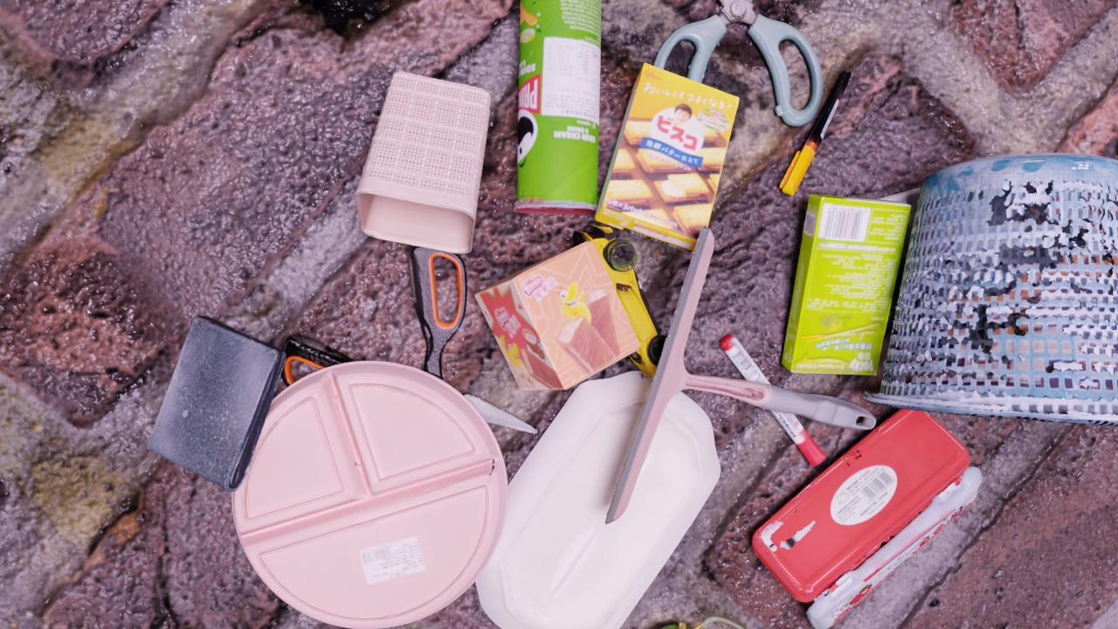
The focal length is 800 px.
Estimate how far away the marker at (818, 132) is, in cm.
71.7
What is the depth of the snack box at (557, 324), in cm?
65.0
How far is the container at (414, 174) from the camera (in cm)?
63.4
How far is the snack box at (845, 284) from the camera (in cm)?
70.4
